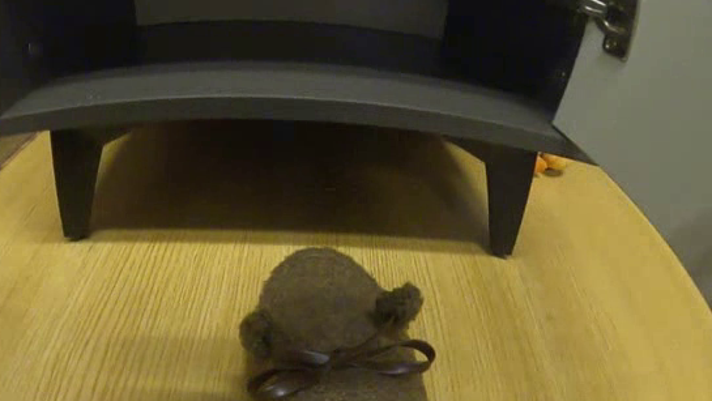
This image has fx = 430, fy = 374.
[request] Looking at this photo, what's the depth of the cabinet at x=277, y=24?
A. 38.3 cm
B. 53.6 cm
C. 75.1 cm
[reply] A.
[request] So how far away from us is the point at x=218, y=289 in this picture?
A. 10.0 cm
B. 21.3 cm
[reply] B.
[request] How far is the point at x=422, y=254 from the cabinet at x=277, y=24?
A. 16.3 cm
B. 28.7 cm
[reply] B.
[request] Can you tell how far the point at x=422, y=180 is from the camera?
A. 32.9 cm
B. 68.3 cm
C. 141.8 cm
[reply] A.
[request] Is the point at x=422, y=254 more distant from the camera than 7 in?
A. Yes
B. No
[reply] A.
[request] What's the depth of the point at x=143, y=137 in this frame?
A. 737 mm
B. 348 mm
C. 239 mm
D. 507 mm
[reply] B.
